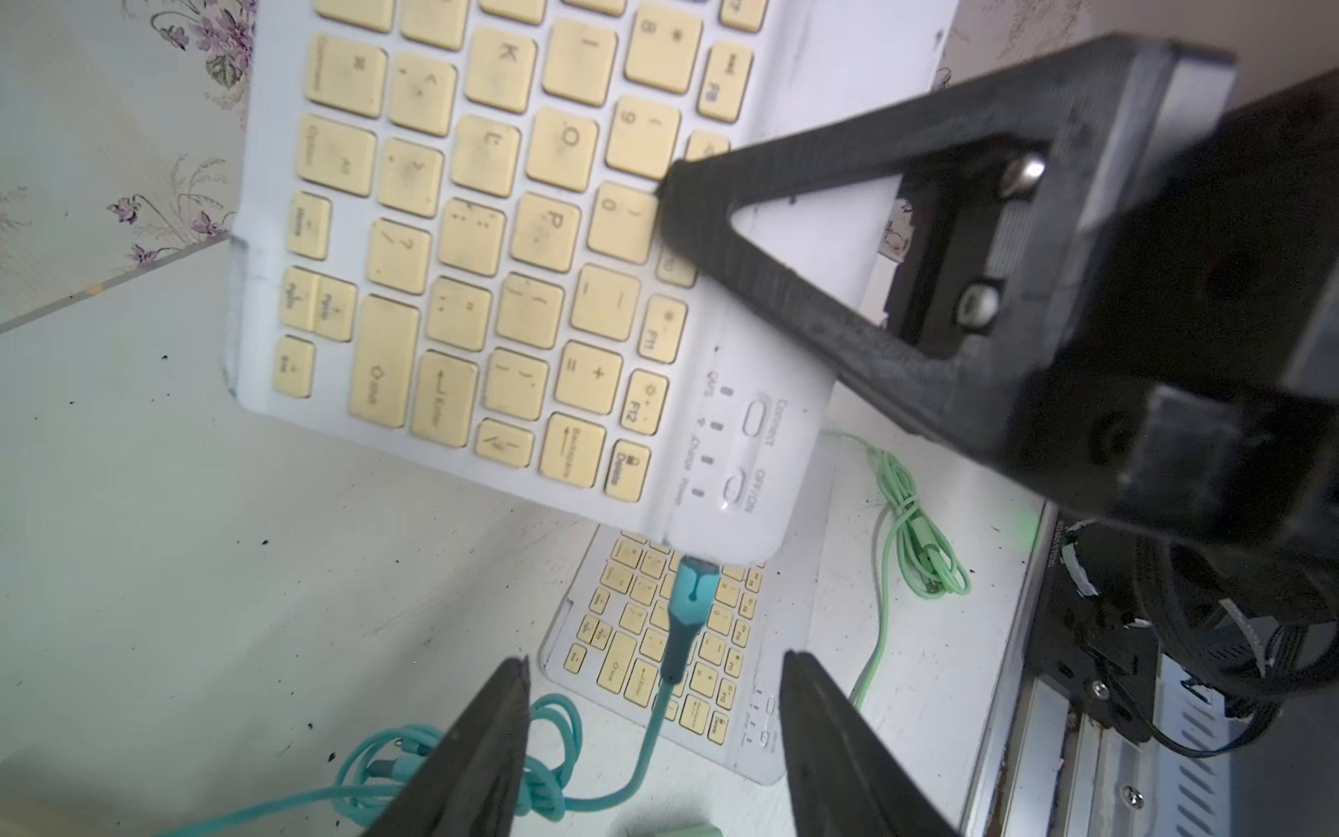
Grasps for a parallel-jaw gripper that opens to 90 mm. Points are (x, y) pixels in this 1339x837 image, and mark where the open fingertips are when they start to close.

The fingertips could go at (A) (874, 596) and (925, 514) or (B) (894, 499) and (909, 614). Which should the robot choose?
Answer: A

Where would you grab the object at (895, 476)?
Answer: [[865, 513], [935, 502]]

